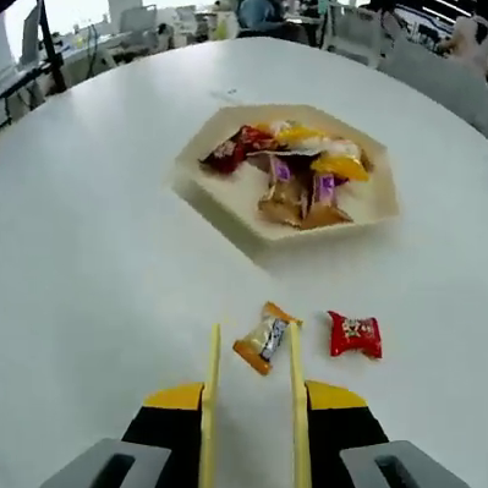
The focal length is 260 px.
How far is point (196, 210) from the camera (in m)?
0.216
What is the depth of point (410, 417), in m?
0.134
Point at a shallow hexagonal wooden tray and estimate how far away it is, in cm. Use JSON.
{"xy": [368, 202], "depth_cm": 22.7}
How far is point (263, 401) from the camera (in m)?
0.142
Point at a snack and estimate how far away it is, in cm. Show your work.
Location: (259, 345)
Opposite edges: (248, 362), (282, 311)
Span in pixels = sqrt((282 - 248)^2 + (362 - 311)^2) = 61 px
Actual span ≈ 3.9 cm
Depth = focal length * actual span / span in pixels = 260 * 3.9 / 61 = 16.6 cm
